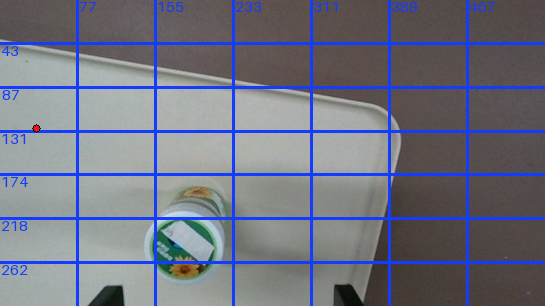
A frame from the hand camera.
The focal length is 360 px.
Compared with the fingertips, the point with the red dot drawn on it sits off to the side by 7.1 in left.
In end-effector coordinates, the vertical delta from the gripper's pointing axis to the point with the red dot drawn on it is 2.6 in up.
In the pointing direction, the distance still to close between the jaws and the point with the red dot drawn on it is 6.4 in.
